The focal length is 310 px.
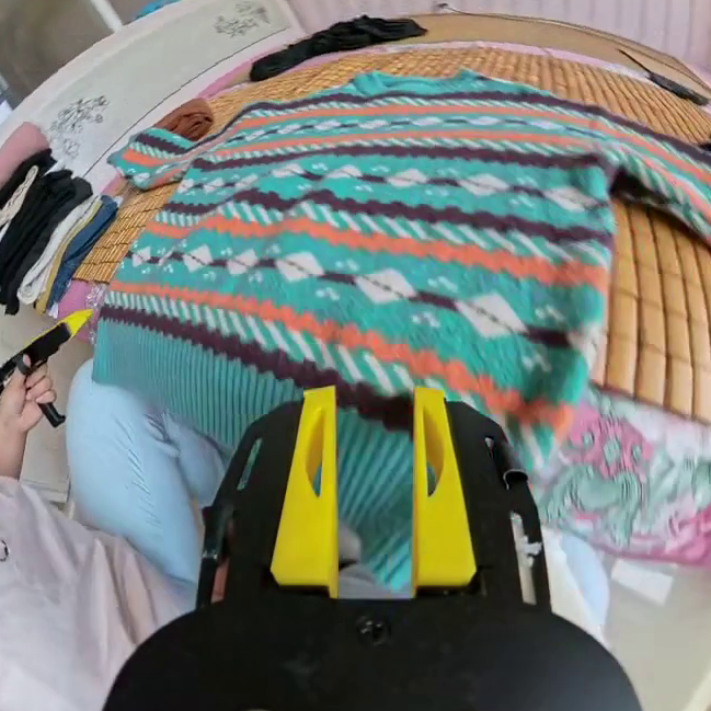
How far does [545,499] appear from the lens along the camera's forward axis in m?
0.17

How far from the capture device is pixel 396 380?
0.20 m

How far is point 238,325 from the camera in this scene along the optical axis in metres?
0.27

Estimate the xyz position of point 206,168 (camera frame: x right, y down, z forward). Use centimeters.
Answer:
(-26.0, -32.8, 45.2)

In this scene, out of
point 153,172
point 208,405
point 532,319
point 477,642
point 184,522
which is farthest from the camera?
point 153,172

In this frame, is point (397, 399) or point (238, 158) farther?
point (238, 158)

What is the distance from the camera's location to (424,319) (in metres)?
0.21

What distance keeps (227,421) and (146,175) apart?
0.71m

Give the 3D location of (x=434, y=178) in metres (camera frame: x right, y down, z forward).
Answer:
(0.075, -0.178, 0.274)

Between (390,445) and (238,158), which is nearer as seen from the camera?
(390,445)

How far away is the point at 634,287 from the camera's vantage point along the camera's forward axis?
0.18m

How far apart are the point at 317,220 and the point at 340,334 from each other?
134mm

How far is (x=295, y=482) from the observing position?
0.08 meters

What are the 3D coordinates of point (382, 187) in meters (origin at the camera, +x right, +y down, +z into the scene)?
(0.025, -0.170, 0.288)

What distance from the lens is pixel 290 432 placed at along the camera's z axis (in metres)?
0.09

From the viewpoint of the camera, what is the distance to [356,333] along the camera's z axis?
0.23 m

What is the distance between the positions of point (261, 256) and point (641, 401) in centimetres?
35.0

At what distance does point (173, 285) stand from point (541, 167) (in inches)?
16.51

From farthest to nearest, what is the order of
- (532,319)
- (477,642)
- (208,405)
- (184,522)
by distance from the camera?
(184,522) → (208,405) → (532,319) → (477,642)

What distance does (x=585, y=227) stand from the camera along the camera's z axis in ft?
0.64

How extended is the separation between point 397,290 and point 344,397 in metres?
0.09

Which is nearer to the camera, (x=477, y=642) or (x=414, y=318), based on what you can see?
(x=477, y=642)

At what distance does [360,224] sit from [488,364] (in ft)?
0.57
